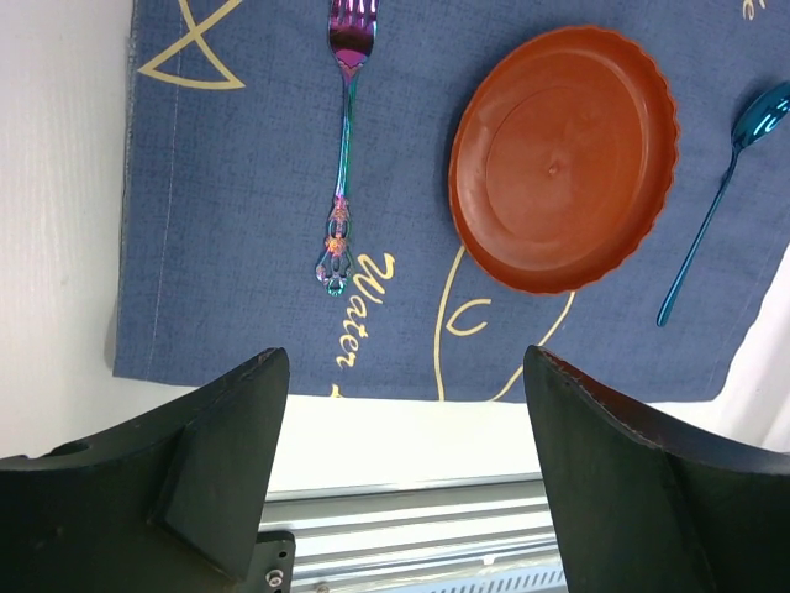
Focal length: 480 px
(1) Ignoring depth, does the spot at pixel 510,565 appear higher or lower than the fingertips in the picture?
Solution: Lower.
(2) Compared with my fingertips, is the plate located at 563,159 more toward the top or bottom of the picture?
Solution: Top.
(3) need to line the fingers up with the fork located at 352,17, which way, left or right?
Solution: Left.
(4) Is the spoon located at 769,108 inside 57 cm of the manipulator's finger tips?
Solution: Yes.
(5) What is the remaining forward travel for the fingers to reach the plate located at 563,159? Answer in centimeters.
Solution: 20.8 cm.
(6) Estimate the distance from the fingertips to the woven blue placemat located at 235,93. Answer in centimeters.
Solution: 19.1 cm.
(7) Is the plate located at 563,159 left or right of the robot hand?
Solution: Right.
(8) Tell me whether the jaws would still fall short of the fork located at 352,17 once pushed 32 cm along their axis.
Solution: No.
